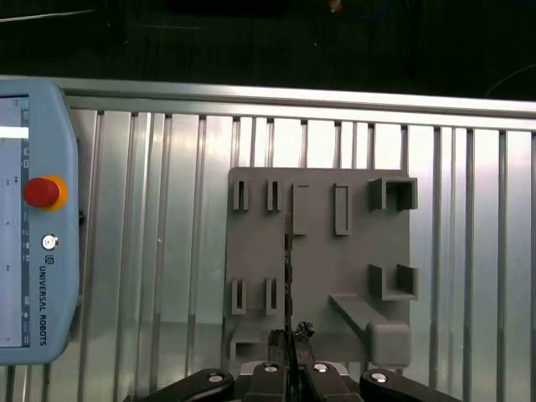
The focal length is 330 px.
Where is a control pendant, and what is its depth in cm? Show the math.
Location: (38, 277)
Endpoints: (40, 81), (40, 363)
Span in the image = 363 - 81 = 282 px
Physical span: about 28.9 cm
Depth = focal length * physical span / span in the image = 330 * 28.9 / 282 = 33.8 cm
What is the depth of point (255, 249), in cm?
37.2
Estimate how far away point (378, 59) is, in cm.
121.4
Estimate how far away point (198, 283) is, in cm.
37.5
